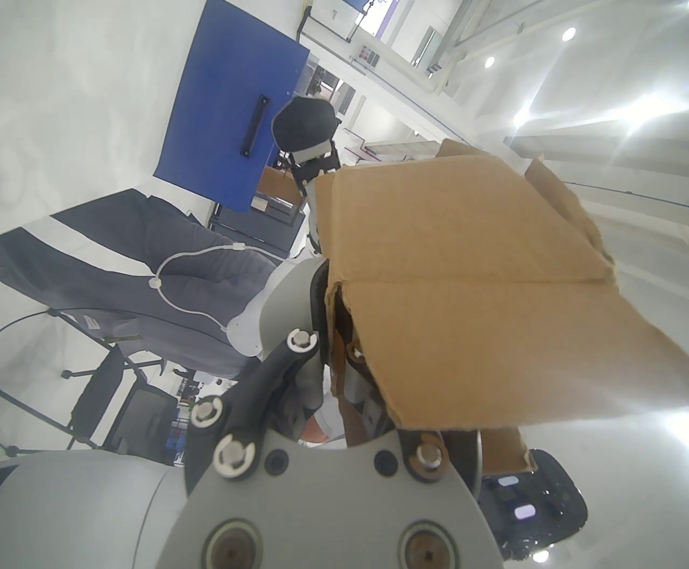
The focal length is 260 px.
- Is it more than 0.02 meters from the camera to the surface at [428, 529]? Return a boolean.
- true
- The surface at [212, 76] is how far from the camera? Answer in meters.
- Its depth is about 0.52 meters.
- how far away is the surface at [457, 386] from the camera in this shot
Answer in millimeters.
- Around 68 millimeters.
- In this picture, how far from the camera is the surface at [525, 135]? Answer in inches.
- Looks like 188 inches.
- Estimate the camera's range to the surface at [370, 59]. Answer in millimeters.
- About 5271 millimeters.
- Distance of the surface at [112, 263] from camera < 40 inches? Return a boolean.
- false
